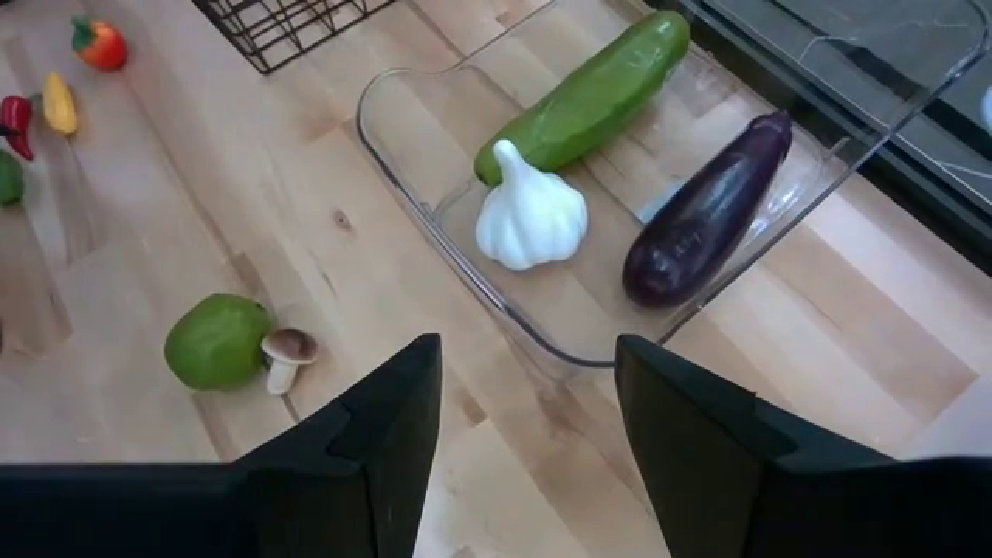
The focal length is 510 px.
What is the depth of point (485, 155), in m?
0.29
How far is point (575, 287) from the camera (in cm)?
29.3
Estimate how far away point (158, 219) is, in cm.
33.1
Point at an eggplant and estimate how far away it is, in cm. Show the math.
Position in the image: (706, 208)
Opposite edges: (685, 185), (742, 236)
Size in the image = sqrt((742 - 685)**2 + (236 - 185)**2) = 76 px
Real size ~ 4.1 cm
Depth = focal length * real size / size in the image = 510 * 4.1 / 76 = 27.5 cm
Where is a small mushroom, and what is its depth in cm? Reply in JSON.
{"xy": [285, 352], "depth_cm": 26.8}
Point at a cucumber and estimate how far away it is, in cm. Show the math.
Position in the image: (589, 95)
Opposite edges: (490, 185), (689, 29)
Size in the image = sqrt((689 - 490)**2 + (185 - 29)**2) = 253 px
Real size ~ 15.6 cm
Depth = focal length * real size / size in the image = 510 * 15.6 / 253 = 31.4 cm
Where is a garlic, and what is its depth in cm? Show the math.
Position in the image: (529, 220)
Opposite edges: (485, 199), (587, 223)
Size in the image = sqrt((587 - 485)**2 + (223 - 199)**2) = 105 px
Real size ~ 5.7 cm
Depth = focal length * real size / size in the image = 510 * 5.7 / 105 = 27.7 cm
